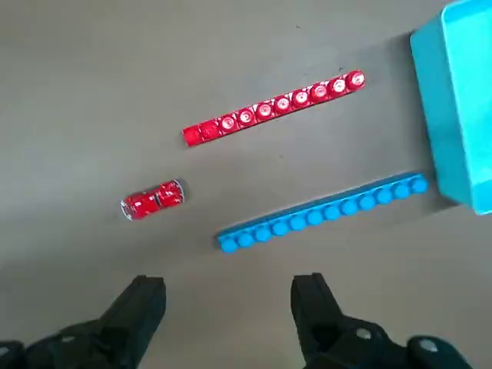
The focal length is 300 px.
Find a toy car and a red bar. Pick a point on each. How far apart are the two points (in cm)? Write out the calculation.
Toy car: pixel (139, 205), depth: about 51.9 cm
Red bar: pixel (332, 88), depth: about 48.2 cm
Difference across the image: about 37.9 cm
Depth difference = 51.9 - 48.2 = 3.7 cm
Distance = sqrt(difference across the image^2 + depth difference^2) = sqrt(37.9^2 + 3.7^2) = 38.1 cm
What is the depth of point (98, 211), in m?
0.557
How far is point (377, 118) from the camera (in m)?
0.535
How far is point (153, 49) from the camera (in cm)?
50.5
